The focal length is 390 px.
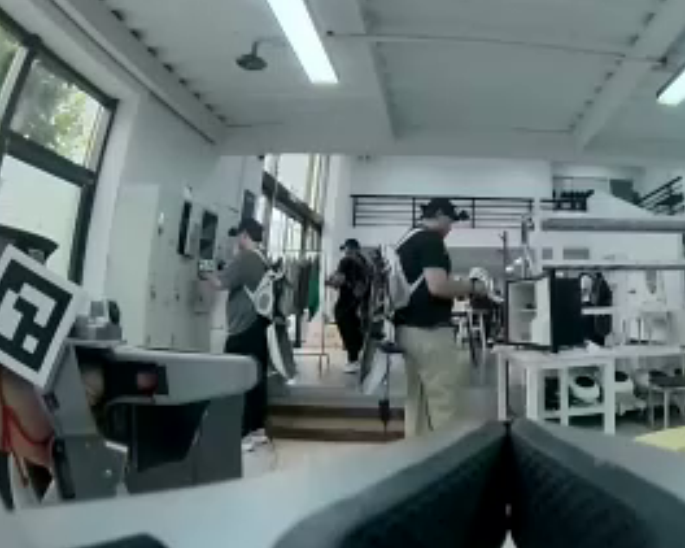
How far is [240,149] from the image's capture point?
4.358 m

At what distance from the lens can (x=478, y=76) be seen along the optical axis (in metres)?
2.786

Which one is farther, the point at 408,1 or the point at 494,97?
the point at 494,97

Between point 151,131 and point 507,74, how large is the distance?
3.061m

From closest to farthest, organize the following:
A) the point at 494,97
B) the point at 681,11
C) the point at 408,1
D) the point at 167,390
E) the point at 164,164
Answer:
1. the point at 167,390
2. the point at 681,11
3. the point at 408,1
4. the point at 494,97
5. the point at 164,164

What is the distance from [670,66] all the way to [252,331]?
3.823 metres

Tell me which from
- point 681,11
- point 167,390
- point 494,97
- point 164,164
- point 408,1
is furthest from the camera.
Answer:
point 164,164

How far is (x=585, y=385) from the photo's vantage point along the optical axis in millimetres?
2912

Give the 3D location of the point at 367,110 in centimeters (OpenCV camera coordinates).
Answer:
(16.5, -153.5, 361.9)

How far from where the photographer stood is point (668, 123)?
8.989ft

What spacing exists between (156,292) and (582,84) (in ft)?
12.205

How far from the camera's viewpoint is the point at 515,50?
2371 millimetres

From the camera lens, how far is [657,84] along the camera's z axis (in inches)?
87.34

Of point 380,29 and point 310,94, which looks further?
point 310,94

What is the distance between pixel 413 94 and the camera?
3.246 m

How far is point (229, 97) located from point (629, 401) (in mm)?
4525

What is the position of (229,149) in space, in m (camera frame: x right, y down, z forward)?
(-1.271, -1.306, 4.388)

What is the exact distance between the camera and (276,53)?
291.8 cm

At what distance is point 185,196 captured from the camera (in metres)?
3.335

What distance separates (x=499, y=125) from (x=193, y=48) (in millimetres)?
2853

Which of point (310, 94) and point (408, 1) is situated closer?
point (408, 1)

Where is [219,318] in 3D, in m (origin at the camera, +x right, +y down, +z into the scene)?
(-1.120, 0.397, 3.793)
